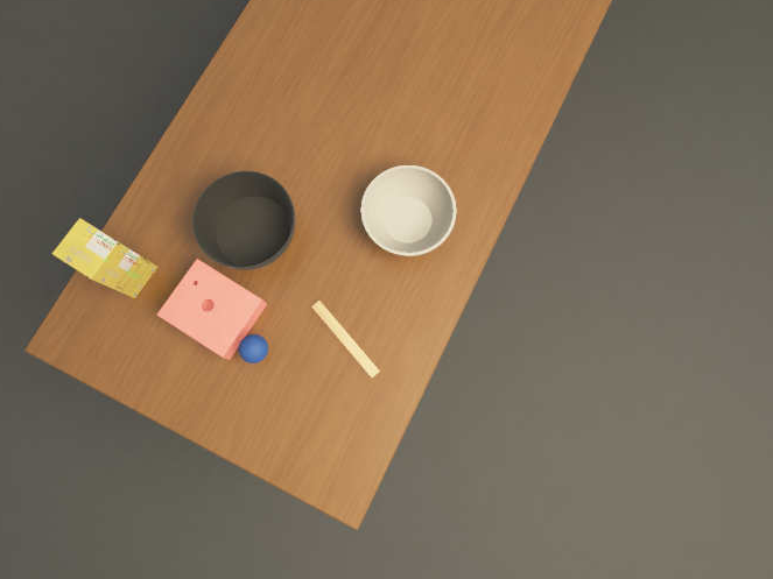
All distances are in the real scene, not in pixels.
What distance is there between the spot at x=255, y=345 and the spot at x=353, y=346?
approximately 0.143 m
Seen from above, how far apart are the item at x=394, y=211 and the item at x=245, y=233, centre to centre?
approximately 0.243 m
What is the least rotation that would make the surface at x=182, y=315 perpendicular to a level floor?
approximately 90 degrees
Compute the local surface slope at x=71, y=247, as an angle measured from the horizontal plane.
approximately 0 degrees
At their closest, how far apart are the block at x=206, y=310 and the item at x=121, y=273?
approximately 0.059 m
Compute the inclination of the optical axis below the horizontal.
approximately 79 degrees
